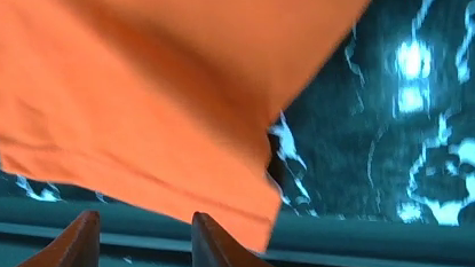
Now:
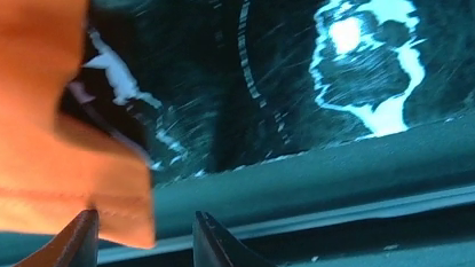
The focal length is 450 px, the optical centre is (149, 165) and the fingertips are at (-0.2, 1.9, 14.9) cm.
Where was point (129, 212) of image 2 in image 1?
[255, 225]
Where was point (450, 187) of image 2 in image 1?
out of view
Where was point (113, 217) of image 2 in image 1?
[242, 225]
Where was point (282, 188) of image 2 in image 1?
[361, 237]
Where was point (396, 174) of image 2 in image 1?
[441, 249]
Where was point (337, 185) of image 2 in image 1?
[399, 245]
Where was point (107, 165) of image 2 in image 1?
[253, 191]
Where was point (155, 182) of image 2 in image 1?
[280, 210]
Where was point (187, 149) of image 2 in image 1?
[311, 196]
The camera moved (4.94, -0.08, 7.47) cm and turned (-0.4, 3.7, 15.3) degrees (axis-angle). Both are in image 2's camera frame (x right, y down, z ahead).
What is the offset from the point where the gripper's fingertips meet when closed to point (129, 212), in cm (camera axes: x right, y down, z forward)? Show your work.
Match in image 1: (255, 225)
Lens distortion: small
Corrected for the turn = (255, 225) rotated by (0.4, -3.7, -15.3) degrees = (236, 195)
Shift in x = 236 - 129 = 107 px
Pixels from centre = 236 - 149 = 87 px
Depth = (focal length × move right - pixels from centre × move ahead) / shift = (450 × 4.94 - 87 × 7.47) / 107 = (2223 - 649.89) / 107 = 1573.11 / 107 = 14.7 cm
Right of the camera = (x - centre x) × depth / focal length = (129 - 149) × 14.7 / 450 = -0.7 cm
Down from the camera = (y - centre y) × depth / focal length = (212 - 165) × 14.7 / 450 = 1.5 cm
From the fingertips = (right, down, depth) - fingertips = (-0.7, 1.5, 14.7) - (-0.2, 1.9, 14.9) = (-0.5, -0.4, -0.2) cm
Between the fingers? yes
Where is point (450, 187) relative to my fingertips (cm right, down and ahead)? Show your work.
Match in image 1: out of view, so can't triangulate
Depth ≈ 13.4 cm
Right of the camera = (x - centre x) × depth / focal length = (450 - 149) × 13.4 / 450 = 9.0 cm
Down from the camera = (y - centre y) × depth / focal length = (187 - 165) × 13.4 / 450 = 0.7 cm
From the fingertips = (right, down, depth) - fingertips = (9.0, 0.7, 13.4) - (-0.2, 1.9, 14.9) = (9.2, -1.2, -1.5) cm
Between the fingers? no
